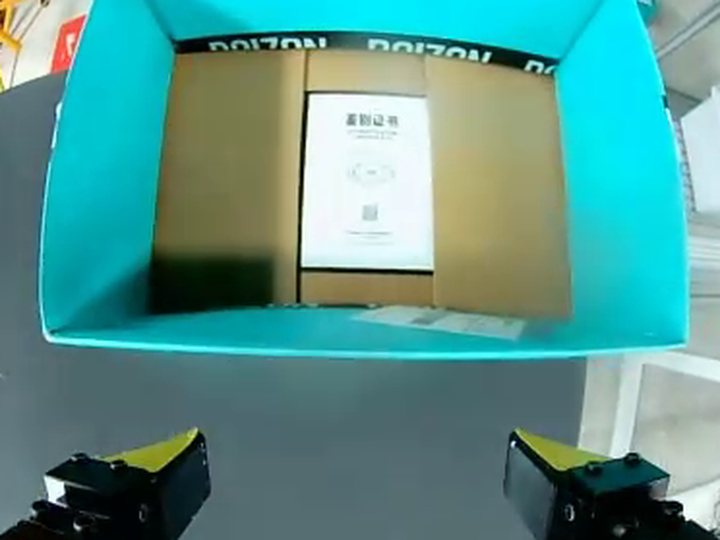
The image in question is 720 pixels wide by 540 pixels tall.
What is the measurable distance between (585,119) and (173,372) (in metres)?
0.44

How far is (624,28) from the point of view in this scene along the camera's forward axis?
230 millimetres

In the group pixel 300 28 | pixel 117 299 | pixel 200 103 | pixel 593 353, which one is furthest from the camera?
pixel 200 103

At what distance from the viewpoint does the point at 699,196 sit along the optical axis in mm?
1031

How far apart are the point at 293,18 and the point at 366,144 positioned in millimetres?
136

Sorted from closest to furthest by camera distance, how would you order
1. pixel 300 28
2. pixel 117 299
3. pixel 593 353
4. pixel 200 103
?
pixel 593 353 → pixel 117 299 → pixel 300 28 → pixel 200 103

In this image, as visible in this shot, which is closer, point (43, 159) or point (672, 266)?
point (672, 266)

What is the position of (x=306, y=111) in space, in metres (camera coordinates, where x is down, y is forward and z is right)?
(-0.146, 0.354, -0.048)

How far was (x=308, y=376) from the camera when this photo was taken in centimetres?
34.3

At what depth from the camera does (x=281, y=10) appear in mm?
299

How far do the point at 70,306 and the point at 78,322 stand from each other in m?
0.01

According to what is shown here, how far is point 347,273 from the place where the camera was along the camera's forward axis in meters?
0.35

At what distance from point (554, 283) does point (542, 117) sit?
0.534ft

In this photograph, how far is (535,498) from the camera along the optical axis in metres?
0.09

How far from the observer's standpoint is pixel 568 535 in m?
0.07

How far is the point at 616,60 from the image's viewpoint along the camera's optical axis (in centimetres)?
25.1

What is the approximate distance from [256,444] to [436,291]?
0.21 meters

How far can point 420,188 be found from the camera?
0.35m

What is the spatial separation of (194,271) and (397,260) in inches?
7.03

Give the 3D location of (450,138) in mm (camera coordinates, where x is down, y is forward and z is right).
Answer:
(-120, 353, 81)

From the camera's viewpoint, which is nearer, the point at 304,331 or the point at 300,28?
the point at 304,331

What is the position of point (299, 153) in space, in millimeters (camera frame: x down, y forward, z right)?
(-103, 351, -54)
